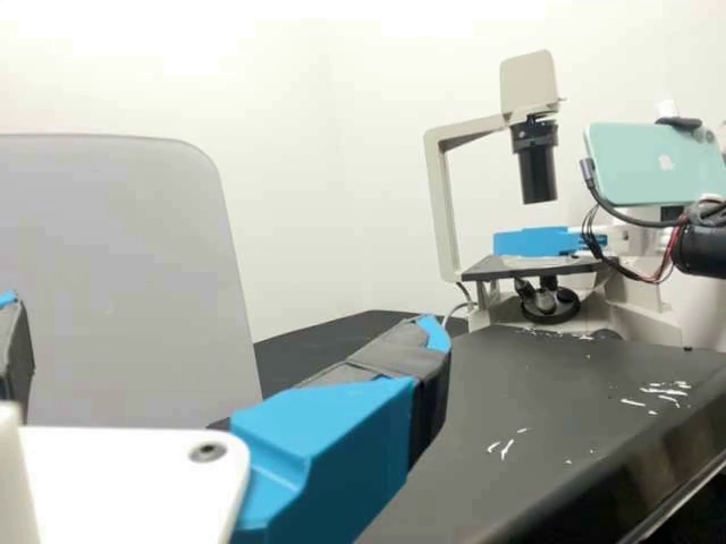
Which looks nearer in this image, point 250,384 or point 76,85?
point 250,384

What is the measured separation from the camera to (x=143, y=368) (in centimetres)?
39.7

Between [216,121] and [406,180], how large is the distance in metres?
0.42

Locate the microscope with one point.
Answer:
(441, 195)

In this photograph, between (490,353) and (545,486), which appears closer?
(545,486)

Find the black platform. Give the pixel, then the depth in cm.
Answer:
(567,409), 34.8 cm

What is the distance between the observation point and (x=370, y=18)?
113.1 cm

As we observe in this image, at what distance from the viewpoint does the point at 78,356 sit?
0.37 metres

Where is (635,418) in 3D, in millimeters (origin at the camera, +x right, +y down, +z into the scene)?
(172, 91, 322)

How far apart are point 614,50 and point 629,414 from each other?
0.67 m

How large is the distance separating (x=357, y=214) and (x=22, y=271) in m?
0.95

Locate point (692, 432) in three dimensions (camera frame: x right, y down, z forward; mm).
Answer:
(206, 99, 320)

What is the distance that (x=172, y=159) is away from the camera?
424 millimetres

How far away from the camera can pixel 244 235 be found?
1.09m

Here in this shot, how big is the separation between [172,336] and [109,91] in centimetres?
70.7

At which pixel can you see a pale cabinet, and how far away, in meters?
(115, 261), 0.389 meters

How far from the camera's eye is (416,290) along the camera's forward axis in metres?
1.17

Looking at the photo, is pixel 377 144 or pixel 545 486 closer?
pixel 545 486

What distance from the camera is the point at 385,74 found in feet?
3.69

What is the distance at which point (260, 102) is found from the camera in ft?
3.70
